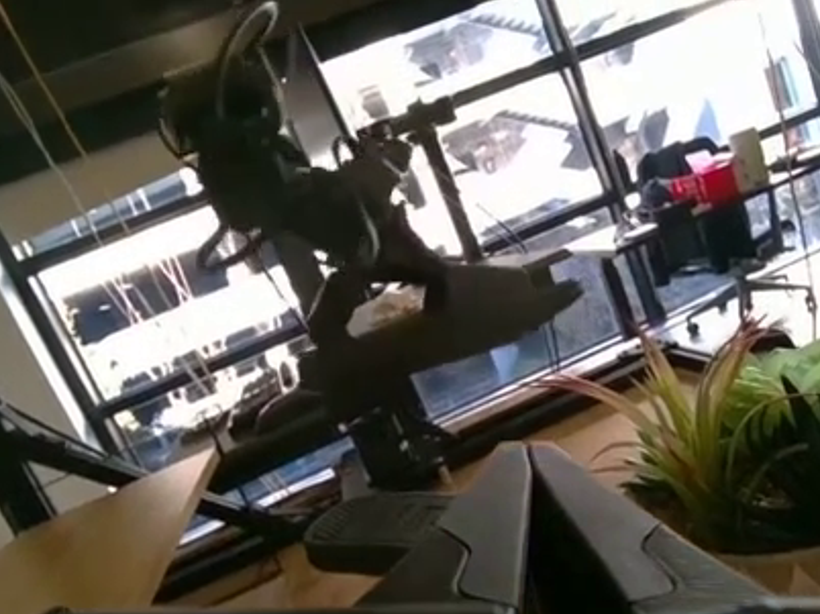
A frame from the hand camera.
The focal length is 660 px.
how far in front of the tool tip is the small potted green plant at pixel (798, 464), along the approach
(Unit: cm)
10 cm
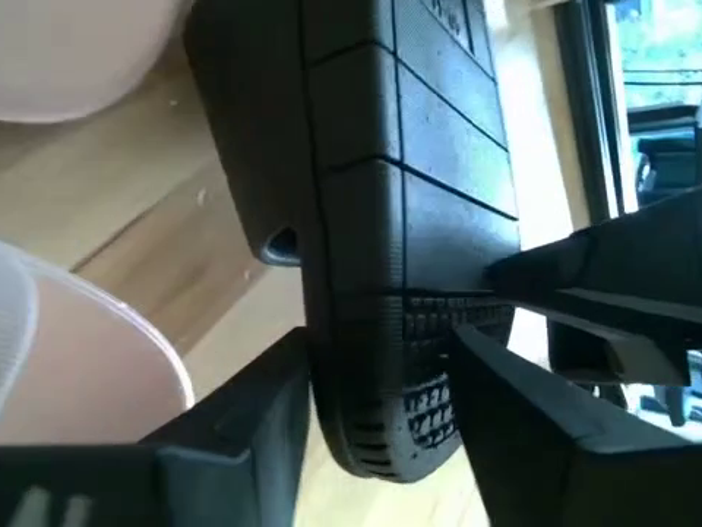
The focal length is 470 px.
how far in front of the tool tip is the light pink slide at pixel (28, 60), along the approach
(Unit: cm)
3 cm
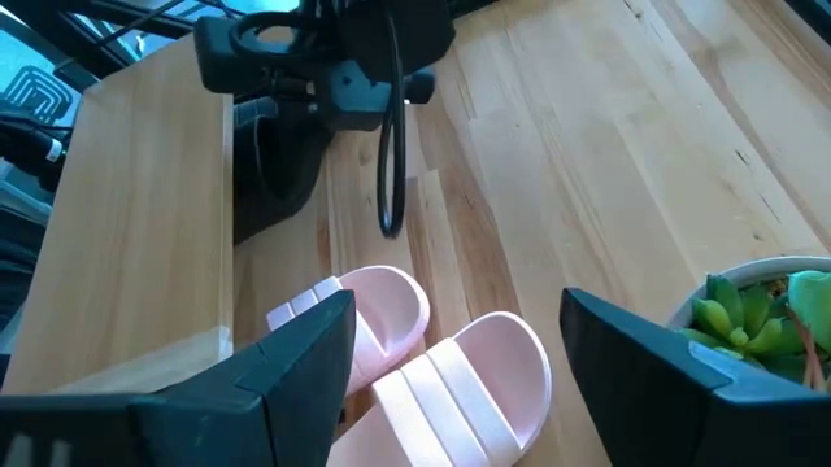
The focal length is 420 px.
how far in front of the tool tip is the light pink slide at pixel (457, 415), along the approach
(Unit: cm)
13 cm
